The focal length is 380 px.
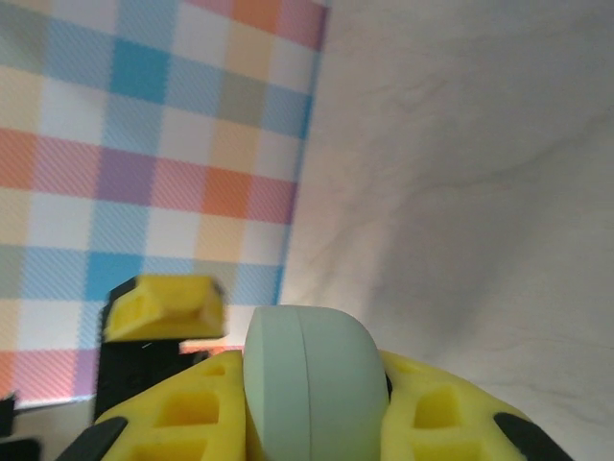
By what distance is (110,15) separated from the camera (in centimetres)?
58.9

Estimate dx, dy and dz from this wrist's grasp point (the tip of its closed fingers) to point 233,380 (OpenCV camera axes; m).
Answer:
(-0.015, -0.005, -0.018)

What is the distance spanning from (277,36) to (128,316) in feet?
2.22

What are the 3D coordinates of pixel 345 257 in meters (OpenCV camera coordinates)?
(0.062, 0.037, 0.544)

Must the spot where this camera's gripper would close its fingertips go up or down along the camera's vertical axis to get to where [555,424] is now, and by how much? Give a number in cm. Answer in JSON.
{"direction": "down", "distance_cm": 10.6}

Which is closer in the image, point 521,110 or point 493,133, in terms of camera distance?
point 521,110

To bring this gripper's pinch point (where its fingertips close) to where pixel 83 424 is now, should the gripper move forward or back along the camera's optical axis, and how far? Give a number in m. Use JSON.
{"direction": "forward", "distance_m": 0.102}

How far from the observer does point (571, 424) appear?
0.27m

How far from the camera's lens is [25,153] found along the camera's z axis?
1.873 ft

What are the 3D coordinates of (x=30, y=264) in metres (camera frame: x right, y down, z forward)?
(-0.435, 0.052, 0.596)

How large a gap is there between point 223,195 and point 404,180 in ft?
1.23

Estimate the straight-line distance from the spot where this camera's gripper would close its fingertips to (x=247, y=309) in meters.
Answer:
0.70

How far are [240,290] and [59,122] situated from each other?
1.385 ft

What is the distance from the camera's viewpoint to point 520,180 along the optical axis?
320mm

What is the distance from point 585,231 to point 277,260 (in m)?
0.58

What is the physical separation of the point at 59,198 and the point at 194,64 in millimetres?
316

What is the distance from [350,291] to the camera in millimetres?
525

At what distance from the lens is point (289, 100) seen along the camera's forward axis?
0.74 meters

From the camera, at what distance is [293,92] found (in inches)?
29.03

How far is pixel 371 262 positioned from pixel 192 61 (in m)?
0.47

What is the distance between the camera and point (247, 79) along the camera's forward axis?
27.37 inches

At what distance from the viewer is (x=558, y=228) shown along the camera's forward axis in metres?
0.29

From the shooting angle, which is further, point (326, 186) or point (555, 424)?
point (326, 186)

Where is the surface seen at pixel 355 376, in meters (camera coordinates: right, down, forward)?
(0.010, 0.027, 0.069)

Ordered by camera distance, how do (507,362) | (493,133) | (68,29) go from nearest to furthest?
(507,362) → (493,133) → (68,29)

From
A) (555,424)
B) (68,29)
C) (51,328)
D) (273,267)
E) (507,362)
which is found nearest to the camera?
(555,424)
